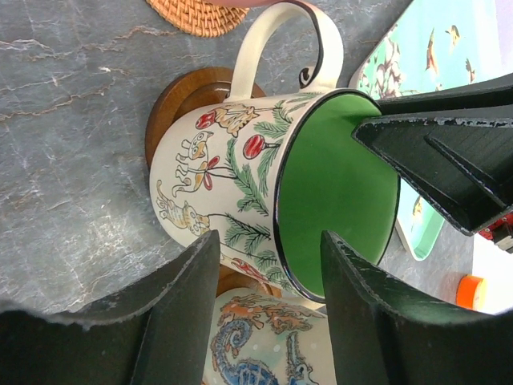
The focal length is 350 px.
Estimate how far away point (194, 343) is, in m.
0.10
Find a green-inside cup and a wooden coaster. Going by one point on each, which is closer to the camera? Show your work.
Green-inside cup: pixel (337, 184), depth ≈ 17.3 cm
Wooden coaster: pixel (199, 90), depth ≈ 22.5 cm
Comparison: 17.3 < 22.5
Closer: green-inside cup
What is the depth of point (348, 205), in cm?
18.0
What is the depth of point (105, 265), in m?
0.21
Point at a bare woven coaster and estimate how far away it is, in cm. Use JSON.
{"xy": [205, 20], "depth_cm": 22.9}
